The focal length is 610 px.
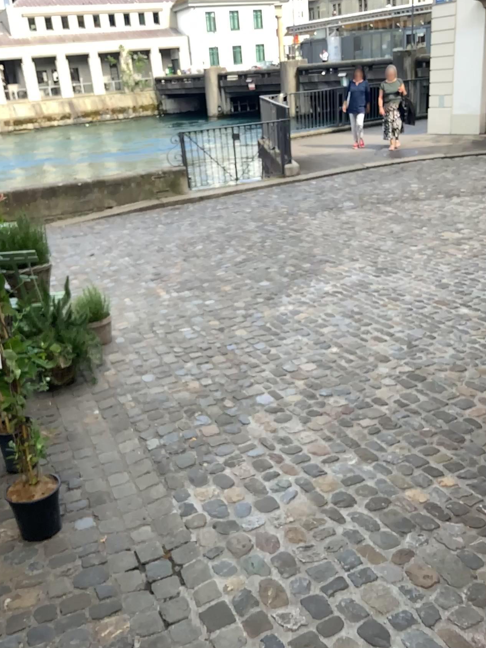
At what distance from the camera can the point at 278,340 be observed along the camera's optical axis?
4094mm

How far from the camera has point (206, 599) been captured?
200 cm

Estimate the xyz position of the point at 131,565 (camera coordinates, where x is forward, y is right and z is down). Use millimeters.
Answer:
(2198, -401, 865)

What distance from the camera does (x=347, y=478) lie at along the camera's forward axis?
8.32ft

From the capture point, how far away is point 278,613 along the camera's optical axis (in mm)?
1900

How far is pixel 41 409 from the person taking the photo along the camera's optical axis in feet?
11.3

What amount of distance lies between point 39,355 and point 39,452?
38 cm

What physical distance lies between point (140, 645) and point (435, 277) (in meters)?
3.87

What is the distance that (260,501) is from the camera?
96.2 inches

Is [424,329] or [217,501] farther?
[424,329]

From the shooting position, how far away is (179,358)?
399cm

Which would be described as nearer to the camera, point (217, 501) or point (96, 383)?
point (217, 501)

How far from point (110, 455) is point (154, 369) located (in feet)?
3.23

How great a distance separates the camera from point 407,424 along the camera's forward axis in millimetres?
2908

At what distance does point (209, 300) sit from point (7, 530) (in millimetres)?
2794

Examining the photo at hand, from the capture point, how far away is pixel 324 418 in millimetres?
3048

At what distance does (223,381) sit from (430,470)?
141 centimetres

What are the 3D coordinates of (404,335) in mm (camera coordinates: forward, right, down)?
(3943, 1039, 72)

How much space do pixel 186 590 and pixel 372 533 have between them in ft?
2.27

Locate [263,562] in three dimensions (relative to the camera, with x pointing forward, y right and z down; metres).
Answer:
(2.12, 0.07, 0.83)
